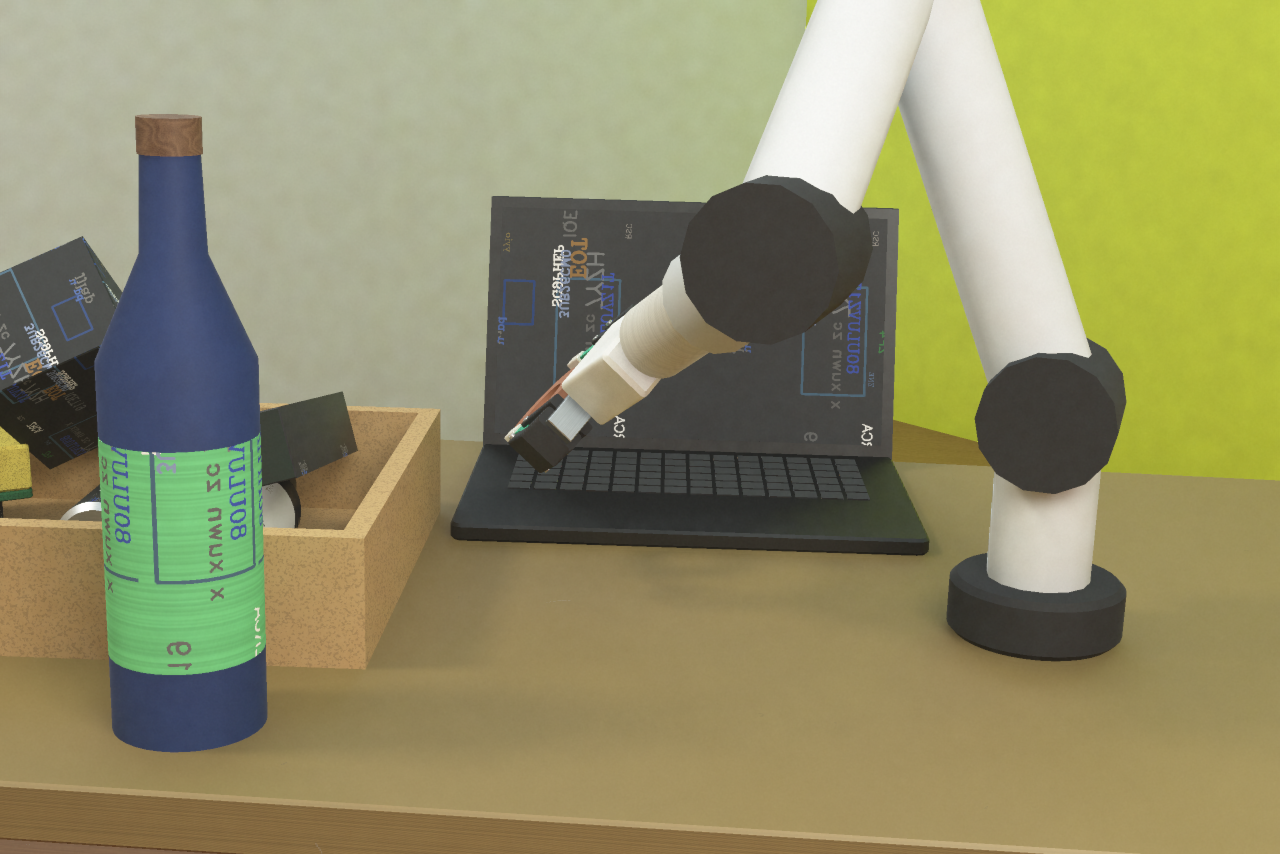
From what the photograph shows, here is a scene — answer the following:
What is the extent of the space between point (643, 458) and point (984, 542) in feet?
0.93

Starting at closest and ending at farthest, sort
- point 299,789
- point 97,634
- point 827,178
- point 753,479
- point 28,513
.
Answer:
1. point 299,789
2. point 827,178
3. point 97,634
4. point 28,513
5. point 753,479

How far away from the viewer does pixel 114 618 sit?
829 mm

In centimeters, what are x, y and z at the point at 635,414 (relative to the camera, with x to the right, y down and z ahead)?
(-0.4, -1.0, 137.0)

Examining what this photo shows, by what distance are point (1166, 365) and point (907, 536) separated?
307.6 centimetres

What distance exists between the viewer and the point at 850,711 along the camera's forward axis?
904 mm

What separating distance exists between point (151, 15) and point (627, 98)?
4.271 feet

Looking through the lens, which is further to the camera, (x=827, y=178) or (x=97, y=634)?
(x=97, y=634)

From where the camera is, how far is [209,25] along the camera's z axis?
3619mm

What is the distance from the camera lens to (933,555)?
1165 mm

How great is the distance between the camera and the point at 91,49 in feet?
11.37

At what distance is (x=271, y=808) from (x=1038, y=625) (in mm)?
440

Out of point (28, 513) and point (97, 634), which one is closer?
point (97, 634)

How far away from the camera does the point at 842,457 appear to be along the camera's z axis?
136.2cm

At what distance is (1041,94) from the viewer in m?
4.21

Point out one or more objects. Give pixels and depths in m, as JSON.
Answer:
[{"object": "laptop", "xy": [702, 427], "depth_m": 1.369}]

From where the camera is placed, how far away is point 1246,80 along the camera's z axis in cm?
379.5

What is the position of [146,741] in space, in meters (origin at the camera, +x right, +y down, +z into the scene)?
(-0.239, 0.152, 0.833)
